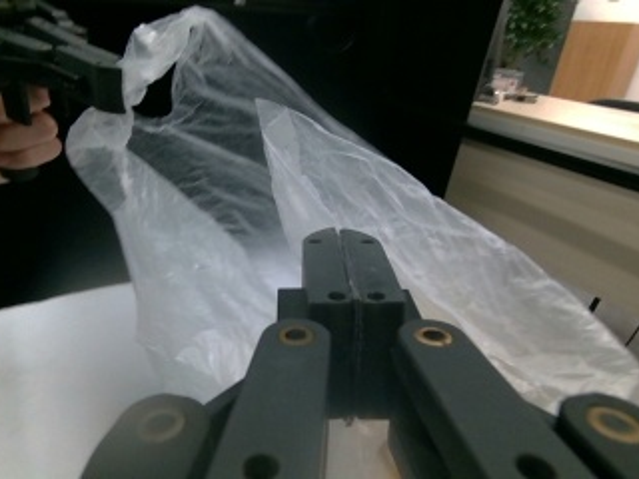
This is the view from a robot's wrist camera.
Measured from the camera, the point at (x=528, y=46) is 183 inches away.
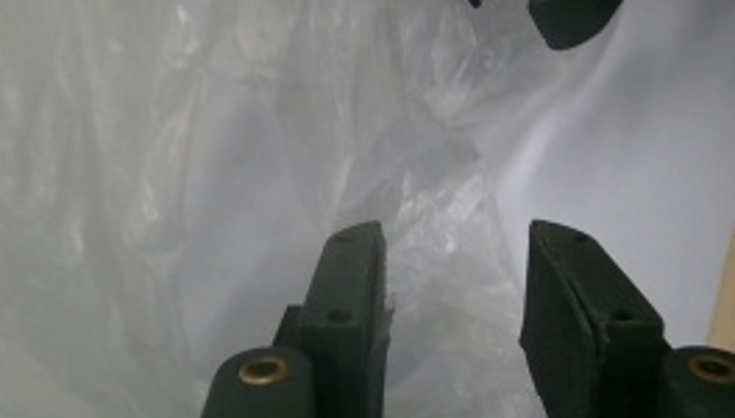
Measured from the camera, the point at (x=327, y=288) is 3 inches away.
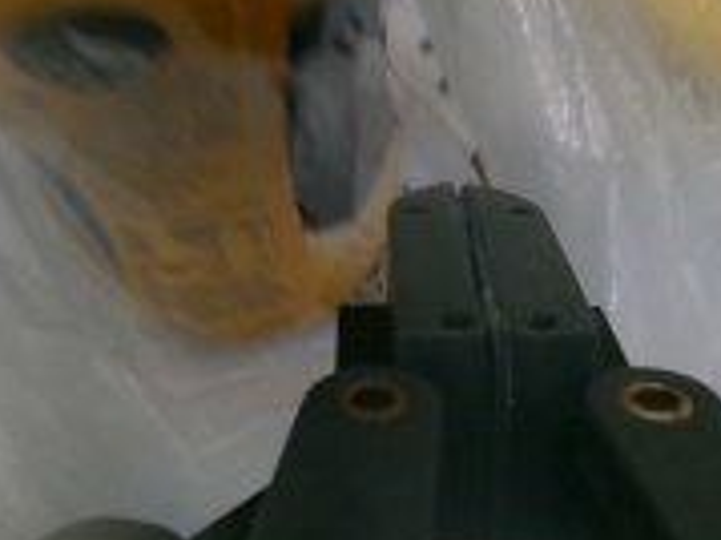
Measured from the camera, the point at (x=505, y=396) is 3 inches away.
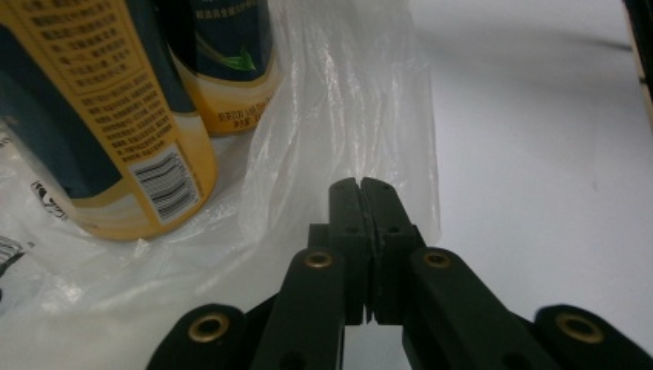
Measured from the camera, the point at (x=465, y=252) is 6 inches away.
